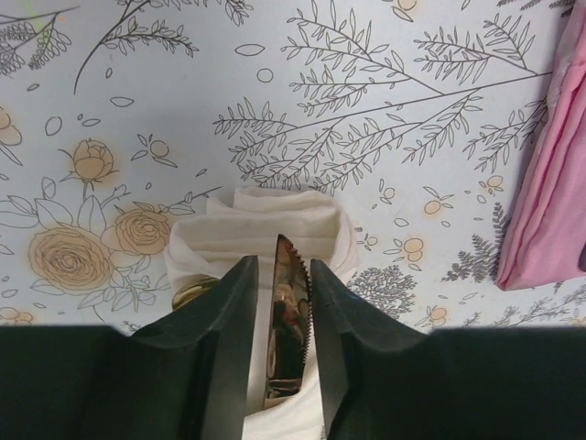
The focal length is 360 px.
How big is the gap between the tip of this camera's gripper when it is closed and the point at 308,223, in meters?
0.032

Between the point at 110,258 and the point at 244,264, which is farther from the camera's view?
the point at 110,258

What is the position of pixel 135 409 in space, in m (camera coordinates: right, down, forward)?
(-0.015, 0.019, 0.035)

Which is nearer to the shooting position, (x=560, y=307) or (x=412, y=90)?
(x=412, y=90)

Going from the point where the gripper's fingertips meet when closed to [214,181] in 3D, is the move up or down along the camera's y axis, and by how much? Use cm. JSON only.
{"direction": "up", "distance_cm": 3.7}

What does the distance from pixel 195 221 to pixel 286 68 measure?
0.257 ft

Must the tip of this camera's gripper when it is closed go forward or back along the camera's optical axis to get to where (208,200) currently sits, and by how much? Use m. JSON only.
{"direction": "forward", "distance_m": 0.021}

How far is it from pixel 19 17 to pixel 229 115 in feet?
0.265

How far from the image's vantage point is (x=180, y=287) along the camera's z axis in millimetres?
175

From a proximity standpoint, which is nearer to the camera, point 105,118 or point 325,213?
point 105,118

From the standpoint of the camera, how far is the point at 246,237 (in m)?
0.172

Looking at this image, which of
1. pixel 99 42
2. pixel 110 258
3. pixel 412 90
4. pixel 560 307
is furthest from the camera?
pixel 560 307

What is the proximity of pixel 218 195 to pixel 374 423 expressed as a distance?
5.34 inches

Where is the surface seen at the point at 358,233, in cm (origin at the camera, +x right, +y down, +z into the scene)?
(3.8, 0.5, 18.9)

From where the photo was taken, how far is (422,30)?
0.473 feet

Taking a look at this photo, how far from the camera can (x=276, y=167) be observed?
0.166m

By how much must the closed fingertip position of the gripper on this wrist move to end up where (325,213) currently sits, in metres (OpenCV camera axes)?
(0.020, -0.023, 0.023)

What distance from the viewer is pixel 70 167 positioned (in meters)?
0.156

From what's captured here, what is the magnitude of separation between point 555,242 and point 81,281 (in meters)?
0.251

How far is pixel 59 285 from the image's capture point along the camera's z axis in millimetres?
185

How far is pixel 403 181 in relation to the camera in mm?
177

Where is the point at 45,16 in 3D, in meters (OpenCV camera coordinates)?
(-0.087, -0.075, 0.128)

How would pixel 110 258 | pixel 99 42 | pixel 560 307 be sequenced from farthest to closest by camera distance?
1. pixel 560 307
2. pixel 110 258
3. pixel 99 42

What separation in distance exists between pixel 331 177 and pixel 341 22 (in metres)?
0.065

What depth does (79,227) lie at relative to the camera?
0.170 m

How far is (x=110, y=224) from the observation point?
171mm

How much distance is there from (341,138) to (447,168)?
0.057m
